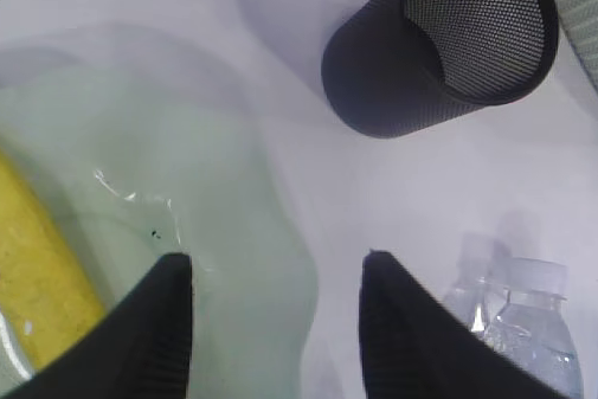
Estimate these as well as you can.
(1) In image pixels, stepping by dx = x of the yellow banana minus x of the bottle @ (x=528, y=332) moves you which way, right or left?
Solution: Left
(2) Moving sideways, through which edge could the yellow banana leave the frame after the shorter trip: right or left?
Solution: Left
